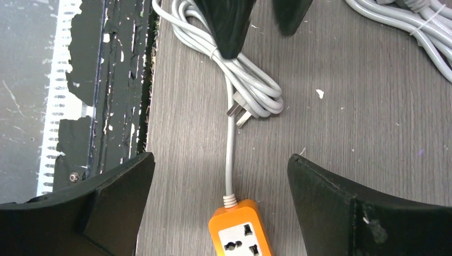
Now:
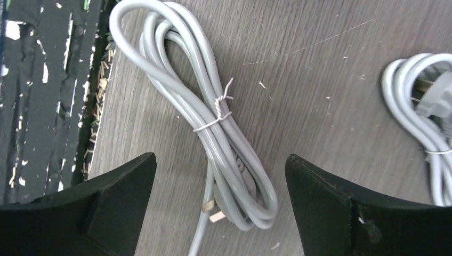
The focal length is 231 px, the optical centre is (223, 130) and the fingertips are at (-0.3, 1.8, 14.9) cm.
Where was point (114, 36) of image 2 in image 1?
[156, 9]
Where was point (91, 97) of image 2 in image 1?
[148, 64]
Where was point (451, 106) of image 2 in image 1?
out of view
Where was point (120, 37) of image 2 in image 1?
[160, 9]
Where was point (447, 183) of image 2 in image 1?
[446, 54]
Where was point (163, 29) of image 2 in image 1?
[183, 5]
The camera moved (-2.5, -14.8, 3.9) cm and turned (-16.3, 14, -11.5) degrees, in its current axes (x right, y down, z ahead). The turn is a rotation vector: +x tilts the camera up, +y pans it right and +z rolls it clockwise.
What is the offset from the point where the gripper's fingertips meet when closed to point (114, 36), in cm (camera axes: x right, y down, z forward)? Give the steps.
Same point in image 1: (156, 9)
Lens distortion: small
Corrected for the turn = (156, 9) rotated by (16.3, -14, 11.5) degrees = (106, -139)
Disparity in y = -139 - 36 = -175 px
Pixels from centre = -139 - 130 = -269 px
Depth = (focal length * move down - pixels from centre * move ahead) / disparity = (231 * (-14.8) - (-269) * 3.9) / (-175) = (-3418.8 - (-1049.1)) / (-175) = -2369.7 / (-175) = 13.5 cm
Right of the camera = (x - centre x) * depth / focal length = (114 - 223) * 13.5 / 231 = -6.4 cm
Down from the camera = (y - centre y) * depth / focal length = (36 - 130) * 13.5 / 231 = -5.5 cm
From the fingertips = (right, down, depth) - fingertips = (-6.4, -5.5, 13.5) - (-0.3, 1.8, 14.9) = (-6.1, -7.3, -1.4) cm
Would closing now pinch that exact spot? no
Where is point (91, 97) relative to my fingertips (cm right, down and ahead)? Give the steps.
Same point in image 1: (148, 64)
Lens distortion: small
Corrected for the turn = (148, 64) rotated by (16.3, -14, 11.5) degrees = (88, -56)
Disparity in y = -56 - 97 = -153 px
Pixels from centre = -56 - 130 = -186 px
Depth = (focal length * move down - pixels from centre * move ahead) / disparity = (231 * (-14.8) - (-186) * 3.9) / (-153) = (-3418.8 - (-725.4)) / (-153) = -2693.4 / (-153) = 17.6 cm
Right of the camera = (x - centre x) * depth / focal length = (91 - 223) * 17.6 / 231 = -10.1 cm
Down from the camera = (y - centre y) * depth / focal length = (97 - 130) * 17.6 / 231 = -2.5 cm
From the fingertips = (right, down, depth) - fingertips = (-10.1, -2.5, 17.6) - (-0.3, 1.8, 14.9) = (-9.8, -4.3, 2.7) cm
Would closing now pinch that exact spot? no
